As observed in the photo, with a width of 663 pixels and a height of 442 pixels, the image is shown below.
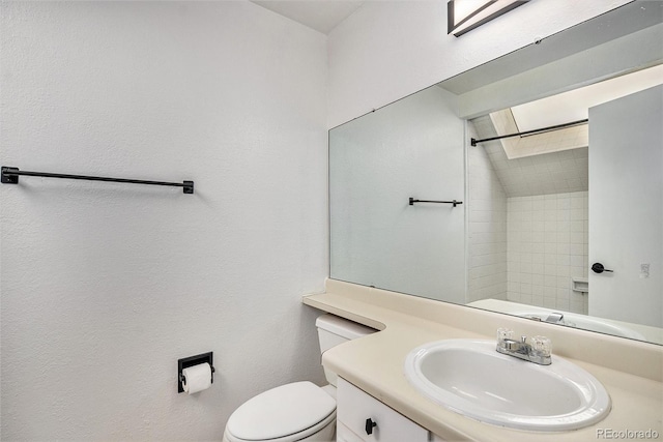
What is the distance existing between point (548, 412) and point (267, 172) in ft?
4.79

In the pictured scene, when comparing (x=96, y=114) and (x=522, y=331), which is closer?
(x=522, y=331)

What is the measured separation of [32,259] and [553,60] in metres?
1.91

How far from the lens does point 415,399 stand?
72 centimetres

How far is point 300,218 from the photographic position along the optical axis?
5.86 ft

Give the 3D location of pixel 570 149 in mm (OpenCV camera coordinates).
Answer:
(755, -226, 982)

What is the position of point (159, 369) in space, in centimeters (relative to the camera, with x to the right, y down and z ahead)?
(-75, 64, 134)

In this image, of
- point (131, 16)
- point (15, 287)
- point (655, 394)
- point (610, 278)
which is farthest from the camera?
point (131, 16)

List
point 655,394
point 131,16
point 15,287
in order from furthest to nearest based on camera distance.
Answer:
point 131,16 > point 15,287 > point 655,394

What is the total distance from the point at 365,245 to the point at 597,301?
40.7 inches

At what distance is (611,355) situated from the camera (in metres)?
0.84

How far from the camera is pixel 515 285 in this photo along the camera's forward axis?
1088mm

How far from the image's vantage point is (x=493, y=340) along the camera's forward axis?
1.05 m

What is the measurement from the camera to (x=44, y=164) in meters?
1.14

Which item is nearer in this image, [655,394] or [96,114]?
[655,394]

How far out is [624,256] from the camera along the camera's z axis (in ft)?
2.85

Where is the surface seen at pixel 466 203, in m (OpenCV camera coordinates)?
(0.55, -0.07, 1.27)

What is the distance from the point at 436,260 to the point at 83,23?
1.75m

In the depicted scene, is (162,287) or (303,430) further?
(162,287)

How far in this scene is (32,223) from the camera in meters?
1.12

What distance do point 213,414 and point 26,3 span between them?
183cm

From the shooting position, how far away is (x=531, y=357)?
0.86m

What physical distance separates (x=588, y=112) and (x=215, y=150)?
4.78 feet
